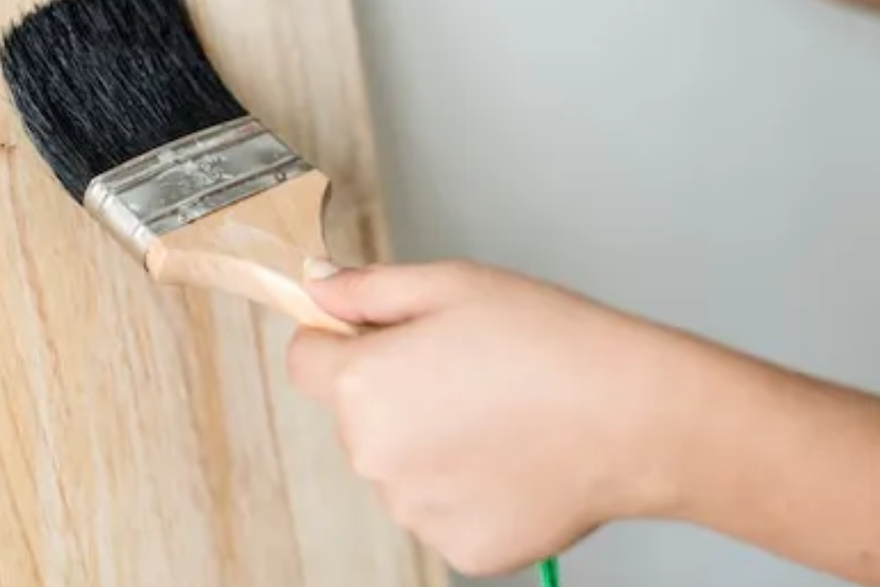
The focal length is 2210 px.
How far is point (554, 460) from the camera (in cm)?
61.5
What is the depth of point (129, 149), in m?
0.684
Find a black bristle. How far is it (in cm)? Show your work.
Pixel: (110, 76)
Endpoints: (10, 90), (211, 65)
Span in the image = √((211 − 10)² + (90 − 65)²) = 203 px
Actual span ≈ 6.4 cm
Depth = focal length × actual span / span in the image = 2210 × 6.4 / 203 = 69.7 cm
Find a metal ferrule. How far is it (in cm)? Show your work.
Pixel: (188, 181)
Endpoints: (94, 215), (286, 147)
Span in the image = √((286 − 94)² + (215 − 147)²) = 204 px
Actual span ≈ 6.2 cm
Depth = focal length × actual span / span in the image = 2210 × 6.2 / 204 = 67.2 cm
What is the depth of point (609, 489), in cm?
61.8
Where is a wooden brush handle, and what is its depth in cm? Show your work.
Pixel: (254, 250)
Endpoints: (145, 256), (325, 247)
Span in the image = √((325 − 145)² + (256 − 247)²) = 180 px
Actual span ≈ 5.4 cm
Depth = focal length × actual span / span in the image = 2210 × 5.4 / 180 = 66.3 cm
